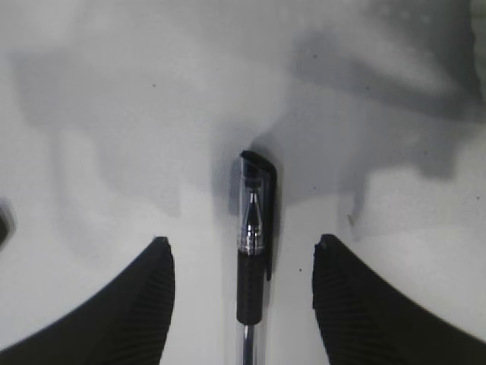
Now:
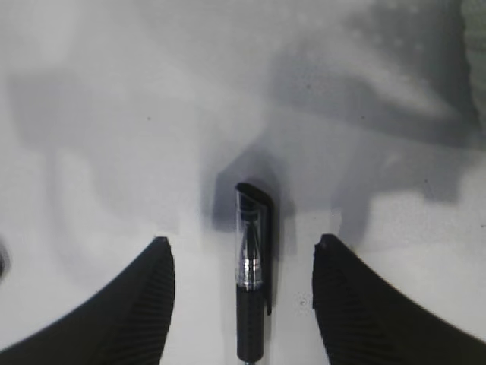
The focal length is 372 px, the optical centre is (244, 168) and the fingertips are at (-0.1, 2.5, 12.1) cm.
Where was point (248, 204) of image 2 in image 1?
[252, 171]
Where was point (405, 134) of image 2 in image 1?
[407, 107]
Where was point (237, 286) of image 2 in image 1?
[239, 251]
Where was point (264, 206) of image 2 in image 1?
[268, 174]
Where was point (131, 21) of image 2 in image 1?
out of view
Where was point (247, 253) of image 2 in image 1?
[249, 219]
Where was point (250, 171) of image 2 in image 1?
[254, 140]
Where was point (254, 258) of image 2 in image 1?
[256, 224]
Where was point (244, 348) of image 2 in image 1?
[244, 312]
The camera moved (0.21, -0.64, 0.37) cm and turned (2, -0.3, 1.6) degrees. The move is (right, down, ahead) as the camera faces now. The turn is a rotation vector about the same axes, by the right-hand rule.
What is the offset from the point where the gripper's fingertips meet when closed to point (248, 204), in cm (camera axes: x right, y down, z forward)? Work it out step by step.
In image 1: (252, 171)
Lens distortion: small
Corrected for the turn = (252, 171) rotated by (-2, 0.3, -1.6) degrees = (254, 184)
Disparity in y = 184 - 204 = -20 px
Pixels from centre = 184 - 168 = 16 px
Depth = (focal length × move down - pixels from centre × move ahead) / disparity = (372 × (-0.64) - 16 × 0.37) / (-20) = (-238.08 - 5.92) / (-20) = -244 / (-20) = 12.2 cm
Right of the camera = (x - centre x) × depth / focal length = (248 - 244) × 12.2 / 372 = 0.1 cm
Down from the camera = (y - centre y) × depth / focal length = (204 - 168) × 12.2 / 372 = 1.2 cm
From the fingertips = (right, down, depth) - fingertips = (0.1, 1.2, 12.2) - (-0.1, 2.5, 12.1) = (0.2, -1.3, 0.1) cm
Between the fingers? maybe
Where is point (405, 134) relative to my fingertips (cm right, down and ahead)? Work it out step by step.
In image 1: (407, 107)
Lens distortion: small
Corrected for the turn = (407, 107) rotated by (-2, 0.3, -1.6) degrees = (407, 116)
Disparity in y = 116 - 134 = -18 px
Pixels from centre = 116 - 168 = -52 px
Depth = (focal length × move down - pixels from centre × move ahead) / disparity = (372 × (-0.64) - (-52) × 0.37) / (-18) = (-238.08 - (-19.24)) / (-18) = -218.84 / (-18) = 12.2 cm
Right of the camera = (x - centre x) × depth / focal length = (405 - 244) × 12.2 / 372 = 5.3 cm
Down from the camera = (y - centre y) × depth / focal length = (134 - 168) × 12.2 / 372 = -1.1 cm
From the fingertips = (right, down, depth) - fingertips = (5.3, -1.1, 12.2) - (-0.1, 2.5, 12.1) = (5.4, -3.6, 0.1) cm
Between the fingers? no
